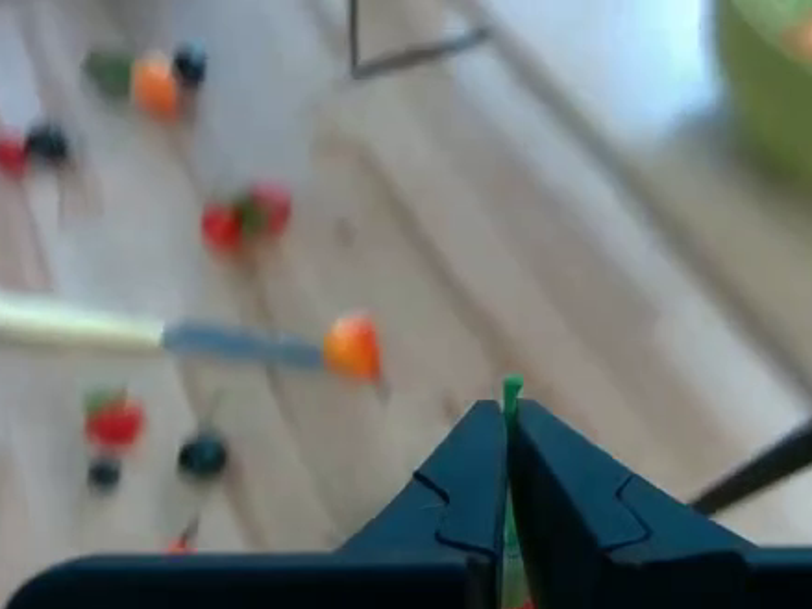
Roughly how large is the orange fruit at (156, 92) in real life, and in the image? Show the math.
Physical size: about 4.3 cm
Edge pixels: (156, 54), (156, 115)
Size in the image = 115 - 54 = 61 px
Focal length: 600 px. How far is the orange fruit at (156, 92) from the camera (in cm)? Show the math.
Distance from the camera = focal length * physical size / size in the image = 600 * 4.3 / 61 = 42.3 cm
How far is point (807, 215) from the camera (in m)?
0.243
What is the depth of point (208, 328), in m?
0.353
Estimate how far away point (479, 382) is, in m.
0.355
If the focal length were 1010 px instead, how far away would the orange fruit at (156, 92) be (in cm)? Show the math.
Distance from the camera = focal length * physical size / size in the image = 1010 * 4.3 / 61 = 71.2 cm
